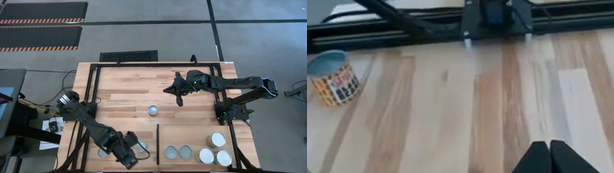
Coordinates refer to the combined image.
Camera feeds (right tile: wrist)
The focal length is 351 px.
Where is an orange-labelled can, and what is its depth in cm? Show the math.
Pixel: (333, 78)
Edge pixels: (321, 53), (345, 102)
Apparent size = √((345 - 321)² + (102 - 53)²) = 55 px
Actual size ≈ 8.3 cm
Distance from the camera = focal length · actual size / apparent size = 351 · 8.3 / 55 = 53.0 cm
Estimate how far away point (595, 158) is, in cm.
42.7
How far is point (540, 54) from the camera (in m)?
0.587
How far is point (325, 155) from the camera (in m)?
0.466
